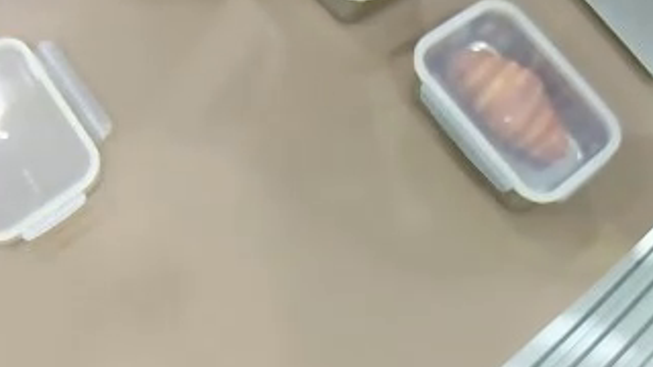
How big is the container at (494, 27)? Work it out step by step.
Actual span ~ 19.4 cm
Edge pixels: (443, 25), (582, 182)
Span in pixels = sqrt((582 - 443)**2 + (182 - 25)**2) = 210 px
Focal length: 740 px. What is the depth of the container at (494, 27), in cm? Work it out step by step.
Depth = focal length * actual span / span in pixels = 740 * 19.4 / 210 = 68.4 cm
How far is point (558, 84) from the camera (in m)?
0.688
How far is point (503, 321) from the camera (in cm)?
65.6
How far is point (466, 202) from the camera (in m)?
0.681
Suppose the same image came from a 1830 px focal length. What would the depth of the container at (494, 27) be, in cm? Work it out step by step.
Depth = focal length * actual span / span in pixels = 1830 * 19.4 / 210 = 169.1 cm
